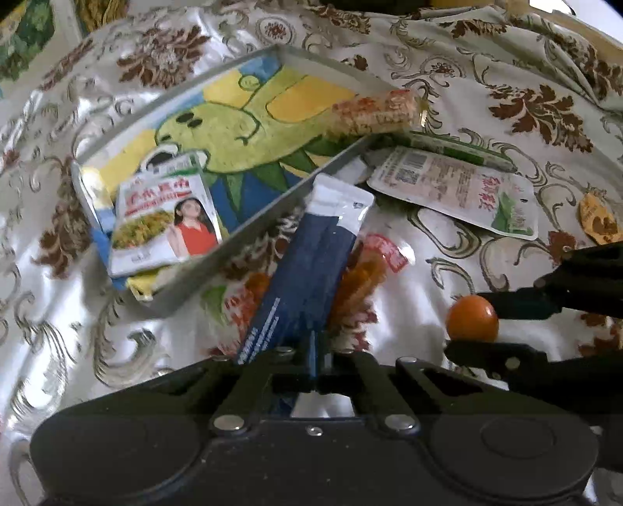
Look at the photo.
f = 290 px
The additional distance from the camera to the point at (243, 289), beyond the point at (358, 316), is 0.034m.
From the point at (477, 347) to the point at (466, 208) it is 0.138m.
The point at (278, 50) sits 0.374m from the camera.
